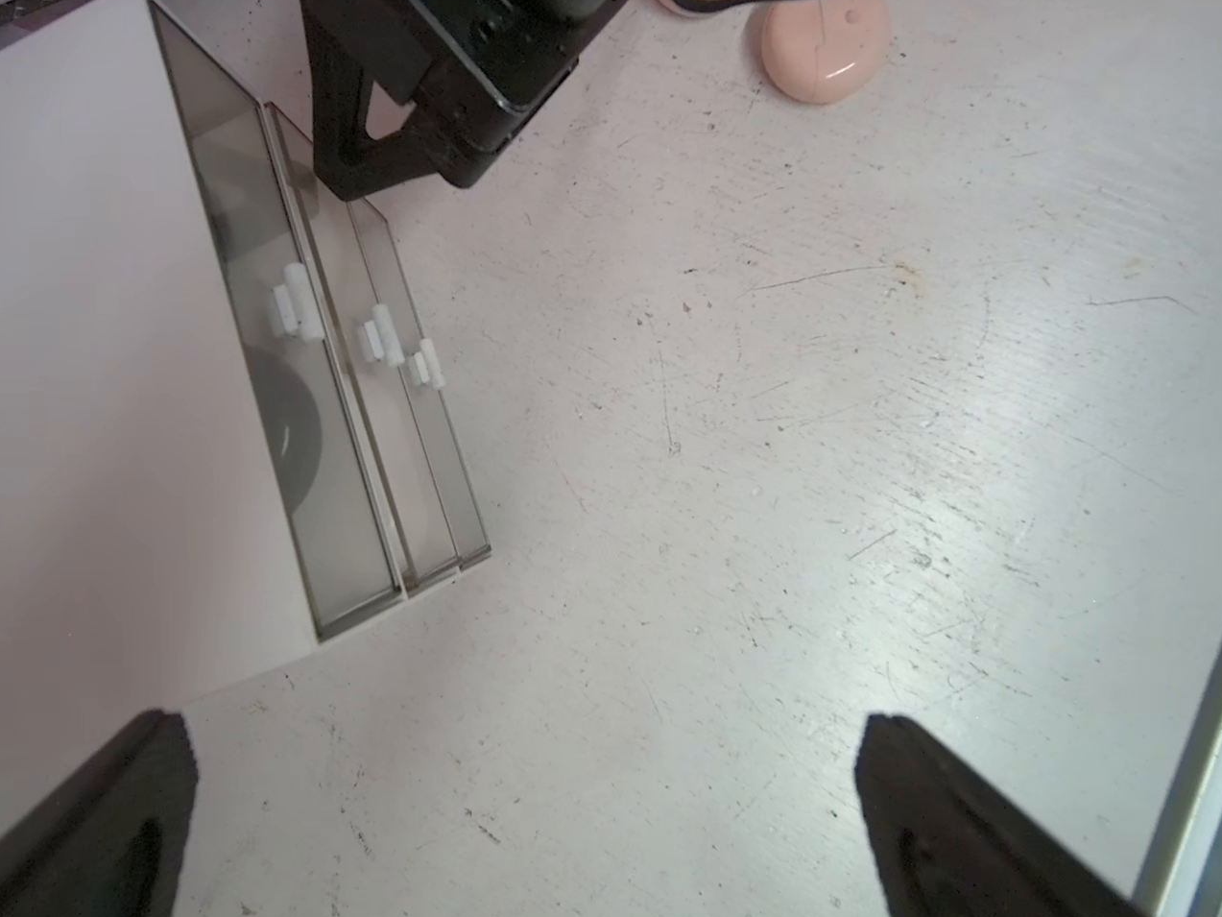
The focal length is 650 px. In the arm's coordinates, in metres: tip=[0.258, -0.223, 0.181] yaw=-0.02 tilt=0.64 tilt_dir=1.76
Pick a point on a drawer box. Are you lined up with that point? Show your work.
Drawer box: at (42, 440)
Where the gripper would land if lowered straight down: (619, 589)
Gap right in the picture: about -0.123 m
Gap up in the picture: about 0.049 m
Picture right, in the arm's axes = (cos(yaw), sin(yaw)) = (cos(-0.02), sin(-0.02)) = (1.000, -0.020)
Picture up, in the arm's axes = (-sin(yaw), cos(yaw)) = (0.020, 1.000)
Move = gap right * picture right + gap up * picture up = -0.123 * (1.000, -0.020) + 0.049 * (0.020, 1.000) = (-0.122, 0.051) m
Goal = tip + move = (0.258, -0.223) + (-0.122, 0.051) = (0.136, -0.172) m
Distance to move = sqrt((-0.122)^2 + 0.051^2) = 0.132 m
Lined up (within 0.02 m)? 0.132 >= 0.02, so no
